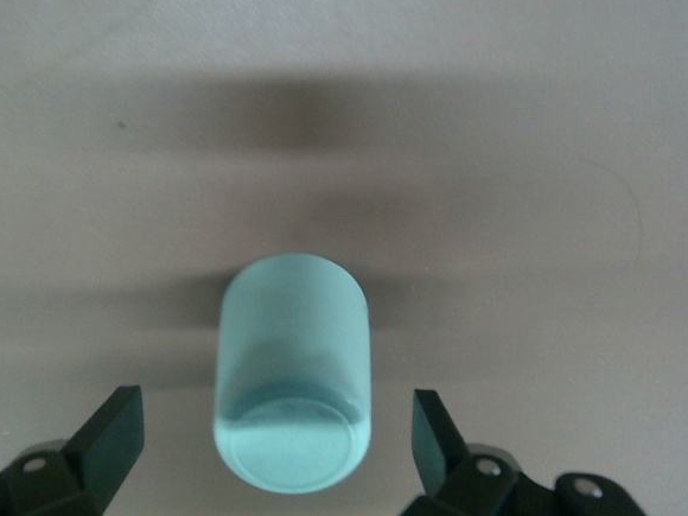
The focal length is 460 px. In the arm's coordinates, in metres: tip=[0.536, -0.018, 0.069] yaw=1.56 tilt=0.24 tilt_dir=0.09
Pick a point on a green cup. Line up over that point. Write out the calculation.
Green cup: at (294, 384)
Spot straight below the gripper: (282, 400)
Offset right in the picture ~ 0.005 m
Offset up in the picture ~ 0.011 m
Picture right, in the arm's axes = (cos(yaw), sin(yaw)) = (cos(1.56), sin(1.56)) = (0.011, 1.000)
Picture up, in the arm's axes = (-sin(yaw), cos(yaw)) = (-1.000, 0.011)
Move = offset right * picture right + offset up * picture up = 0.005 * (0.011, 1.000) + 0.011 * (-1.000, 0.011) = (-0.011, 0.005) m
Goal = tip + move = (0.536, -0.018) + (-0.011, 0.005) = (0.525, -0.013) m
Distance to move = sqrt((-0.011)**2 + 0.005**2) = 0.012 m
Lined up already (within 0.02 m)? 0.012 < 0.02, so yes
